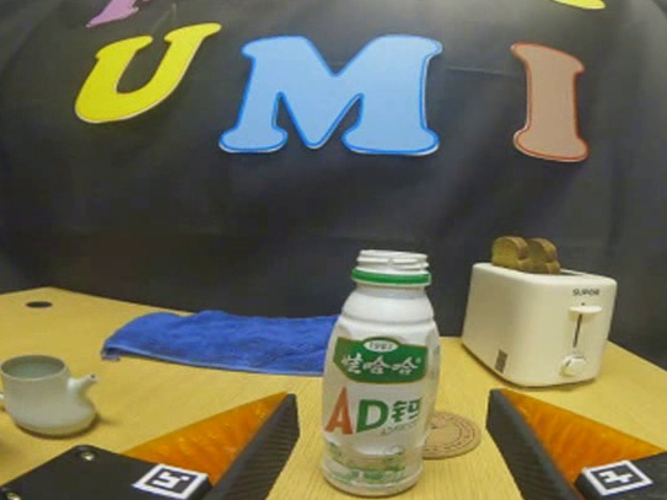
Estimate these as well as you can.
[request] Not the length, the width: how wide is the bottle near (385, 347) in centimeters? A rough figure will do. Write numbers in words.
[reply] six centimetres
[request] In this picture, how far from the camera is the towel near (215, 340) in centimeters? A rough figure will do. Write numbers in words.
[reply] forty-one centimetres
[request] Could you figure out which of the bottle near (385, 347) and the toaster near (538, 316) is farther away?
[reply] the toaster
